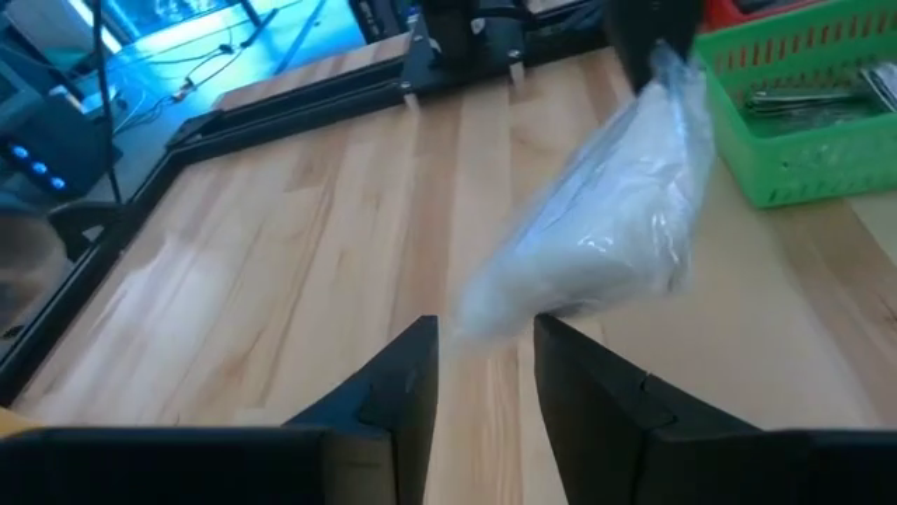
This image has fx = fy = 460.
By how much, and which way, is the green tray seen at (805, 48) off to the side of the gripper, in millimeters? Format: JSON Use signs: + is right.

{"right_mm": 202}

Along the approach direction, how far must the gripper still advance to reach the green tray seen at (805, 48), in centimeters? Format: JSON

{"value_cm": 20.2}

